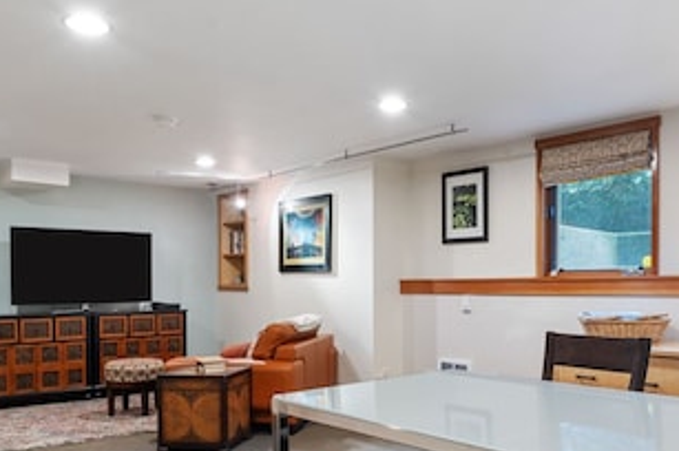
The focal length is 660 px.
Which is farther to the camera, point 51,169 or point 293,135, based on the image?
point 51,169

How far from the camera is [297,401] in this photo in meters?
1.99

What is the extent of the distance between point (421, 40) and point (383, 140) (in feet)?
6.65

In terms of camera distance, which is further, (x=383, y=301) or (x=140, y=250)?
(x=140, y=250)

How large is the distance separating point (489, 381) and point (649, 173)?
2555 mm

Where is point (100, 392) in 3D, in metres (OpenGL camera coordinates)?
(-2.36, -1.69, -6.75)

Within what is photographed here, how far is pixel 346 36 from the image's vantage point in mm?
3054

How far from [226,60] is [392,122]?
57.2 inches

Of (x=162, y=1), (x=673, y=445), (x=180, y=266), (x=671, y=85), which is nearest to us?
(x=673, y=445)

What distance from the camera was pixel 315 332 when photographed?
5508 millimetres

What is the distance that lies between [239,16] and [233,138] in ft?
7.58

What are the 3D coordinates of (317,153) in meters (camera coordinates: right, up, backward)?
(-0.16, 0.58, -5.63)

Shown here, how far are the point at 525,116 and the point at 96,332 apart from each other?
15.4 ft

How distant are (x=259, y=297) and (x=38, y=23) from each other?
448cm

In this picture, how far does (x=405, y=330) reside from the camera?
575 cm

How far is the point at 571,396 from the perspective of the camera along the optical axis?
194 centimetres

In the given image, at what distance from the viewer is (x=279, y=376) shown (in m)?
4.98

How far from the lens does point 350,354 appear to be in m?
5.77

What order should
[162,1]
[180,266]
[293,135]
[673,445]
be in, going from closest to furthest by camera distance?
[673,445] < [162,1] < [293,135] < [180,266]

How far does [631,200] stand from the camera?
4.29 m

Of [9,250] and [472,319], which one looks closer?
[472,319]

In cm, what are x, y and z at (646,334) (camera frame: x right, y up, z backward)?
(178, -63, -364)

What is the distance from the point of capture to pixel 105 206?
7.40 metres
